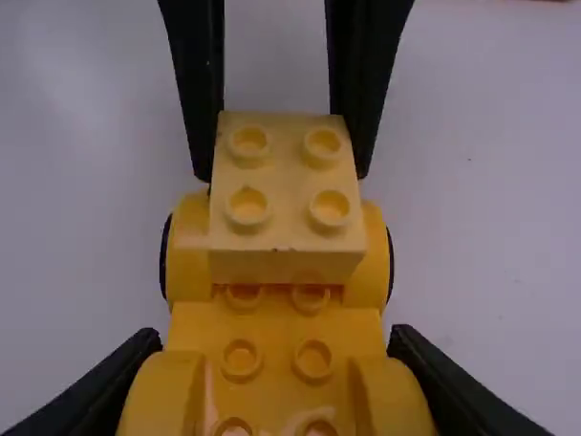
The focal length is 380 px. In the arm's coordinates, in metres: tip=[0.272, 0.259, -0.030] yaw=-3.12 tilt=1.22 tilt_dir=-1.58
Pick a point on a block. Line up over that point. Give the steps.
Block: at (287, 225)
Going straight down, the gripper lands at: (279, 348)
Error right in the image ≈ -0.002 m
Error up in the image ≈ 0.011 m
Image right, in the arm's axes = (cos(yaw), sin(yaw)) = (cos(-3.12), sin(-3.12)) = (-1.000, -0.022)
Image up, in the arm's axes = (-sin(yaw), cos(yaw)) = (0.022, -1.000)
Move = error right * image right + error up * image up = -0.002 * (-1.000, -0.022) + 0.011 * (0.022, -1.000) = (0.002, -0.011) m
Target = tip + move = (0.272, 0.259) + (0.002, -0.011) = (0.274, 0.248) m
Distance to move = sqrt(0.002^2 + (-0.011)^2) = 0.011 m
Lined up already (within 0.02 m)? 0.011 < 0.02, so yes
